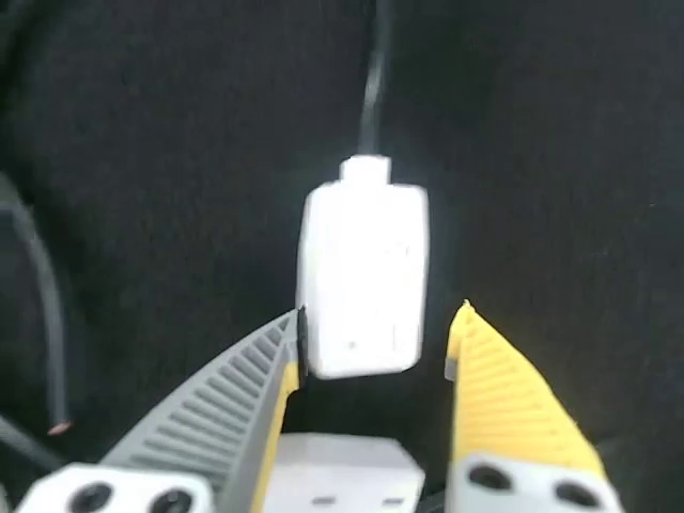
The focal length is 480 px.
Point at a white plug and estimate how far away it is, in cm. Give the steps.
Position in the image: (364, 246)
Edges: (358, 374), (367, 156)
Size in pixels = √((367 - 358)² + (374 - 156)²) = 218 px
Real size ≈ 5.3 cm
Distance from the camera = focal length · real size / size in pixels = 480 · 5.3 / 218 = 11.7 cm
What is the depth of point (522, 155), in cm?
16.9
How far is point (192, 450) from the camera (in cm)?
8.3
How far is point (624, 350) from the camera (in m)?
0.201
